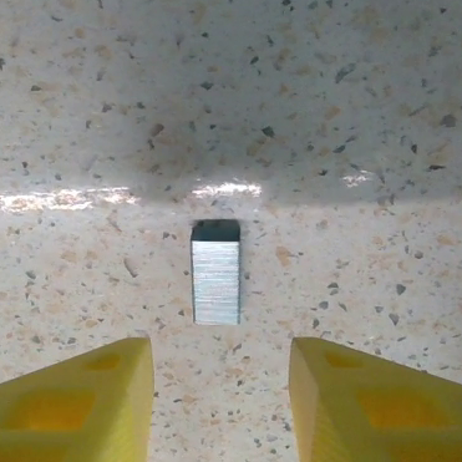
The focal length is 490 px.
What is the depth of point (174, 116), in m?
0.113
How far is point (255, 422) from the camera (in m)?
0.155
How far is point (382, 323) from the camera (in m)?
0.137
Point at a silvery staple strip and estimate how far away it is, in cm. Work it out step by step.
Pixel: (216, 238)
Opposite edges: (192, 272), (239, 272)
Size in the image = 239 - 192 = 47 px
Physical size ~ 1.2 cm
Distance = focal length * physical size / size in the image = 490 * 1.2 / 47 = 12.5 cm
